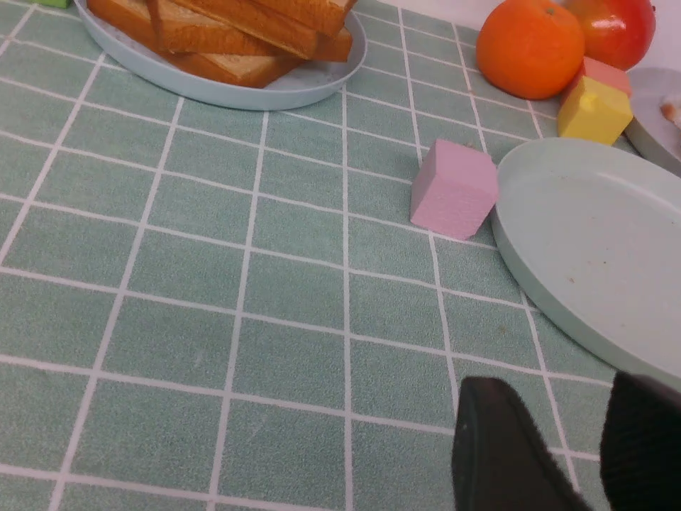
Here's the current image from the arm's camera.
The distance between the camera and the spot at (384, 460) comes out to 24.0 cm.
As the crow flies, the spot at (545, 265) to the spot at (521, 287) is 2.3 cm.
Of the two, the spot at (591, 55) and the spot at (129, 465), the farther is the spot at (591, 55).
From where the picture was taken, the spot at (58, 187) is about 28.5 cm away.
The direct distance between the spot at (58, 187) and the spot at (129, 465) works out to 13.8 cm.
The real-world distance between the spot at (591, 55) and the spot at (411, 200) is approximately 24.9 cm.
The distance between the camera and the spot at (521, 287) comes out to 33.9 cm.
